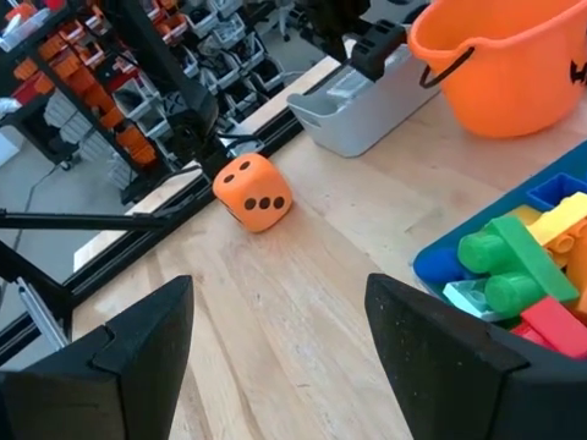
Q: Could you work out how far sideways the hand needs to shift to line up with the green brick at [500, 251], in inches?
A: From here, 6.2 in to the right.
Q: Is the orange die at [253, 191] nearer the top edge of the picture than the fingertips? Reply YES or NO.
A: YES.
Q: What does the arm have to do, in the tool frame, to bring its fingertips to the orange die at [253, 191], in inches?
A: Go 0.2 in to the right, 3.4 in down and 15.7 in forward.
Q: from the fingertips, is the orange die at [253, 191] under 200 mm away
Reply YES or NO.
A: NO
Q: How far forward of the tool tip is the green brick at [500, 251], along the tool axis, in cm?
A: Approx. 13.7 cm.
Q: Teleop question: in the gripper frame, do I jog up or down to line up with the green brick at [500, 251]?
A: Move the gripper down.
